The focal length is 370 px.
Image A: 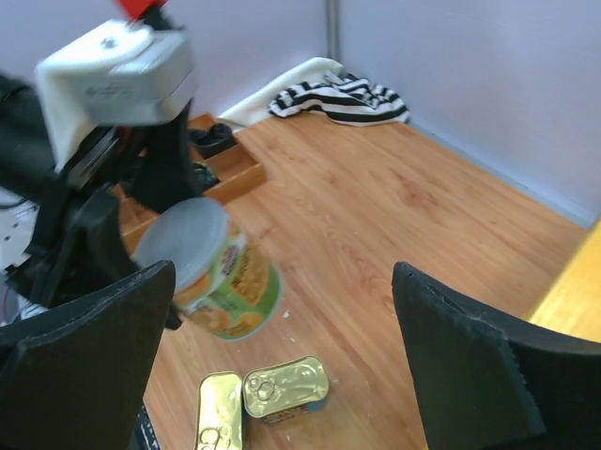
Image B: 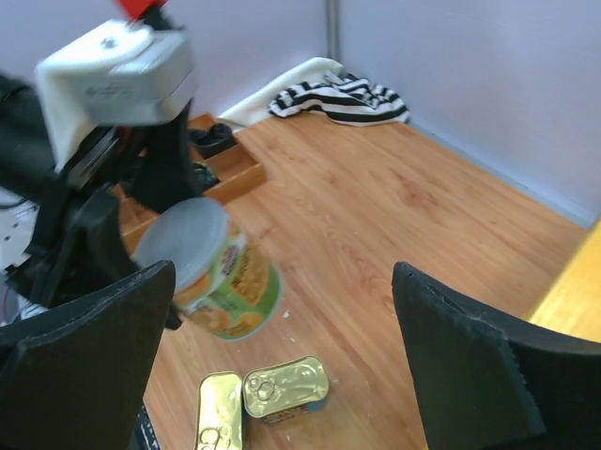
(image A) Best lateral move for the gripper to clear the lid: right.
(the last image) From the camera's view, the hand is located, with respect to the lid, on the right.
